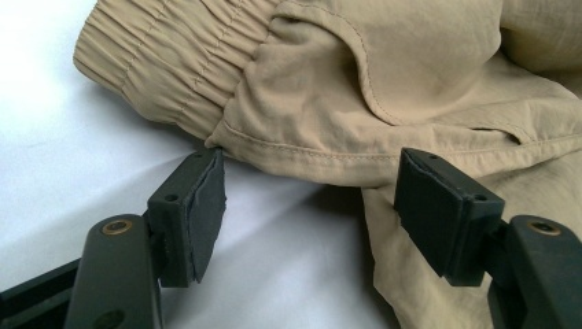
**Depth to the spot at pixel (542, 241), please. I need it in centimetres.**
6.0 centimetres

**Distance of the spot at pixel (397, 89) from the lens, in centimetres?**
13.8 centimetres

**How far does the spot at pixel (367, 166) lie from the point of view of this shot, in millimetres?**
113 millimetres

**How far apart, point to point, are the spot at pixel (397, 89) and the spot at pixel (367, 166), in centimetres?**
4.8 centimetres

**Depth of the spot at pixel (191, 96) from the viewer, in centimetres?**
12.3 centimetres

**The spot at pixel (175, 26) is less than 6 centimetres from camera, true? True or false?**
False

